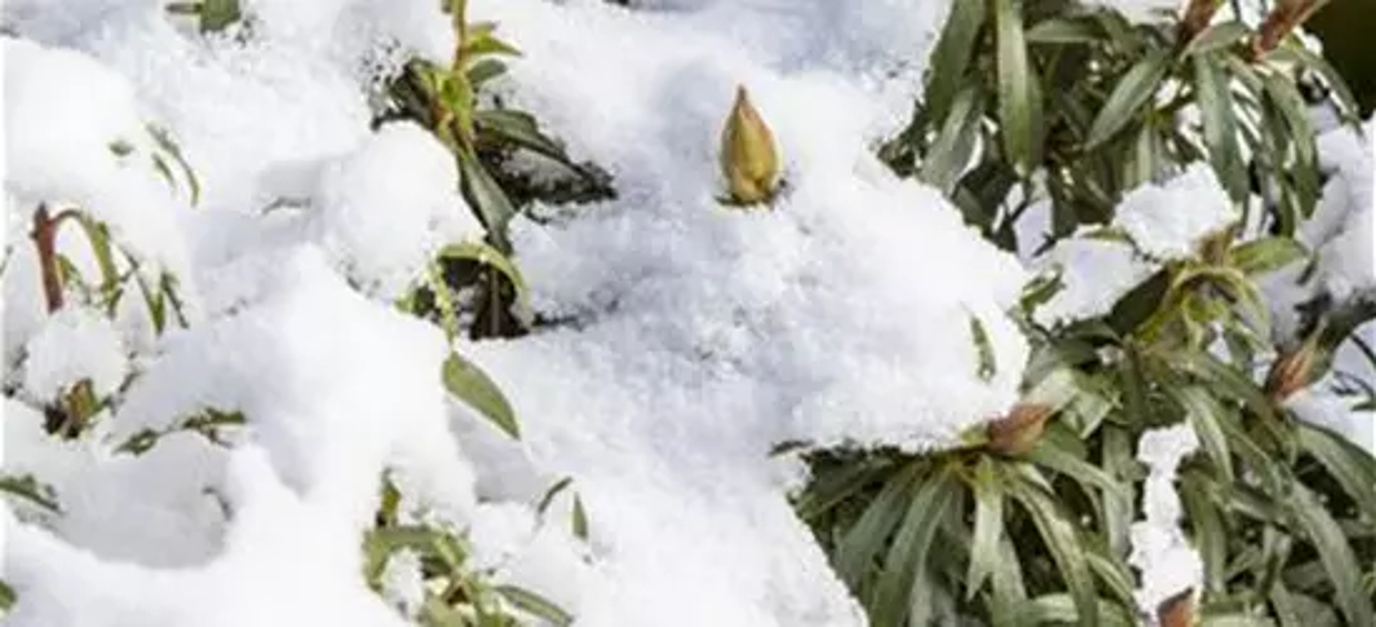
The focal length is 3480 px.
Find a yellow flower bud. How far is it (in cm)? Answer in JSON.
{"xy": [748, 154], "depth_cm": 108.3}
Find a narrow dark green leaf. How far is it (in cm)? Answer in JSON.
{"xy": [1221, 126], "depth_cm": 116.1}
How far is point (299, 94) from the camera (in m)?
1.114
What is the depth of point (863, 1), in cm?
116.2
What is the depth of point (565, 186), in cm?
114.4
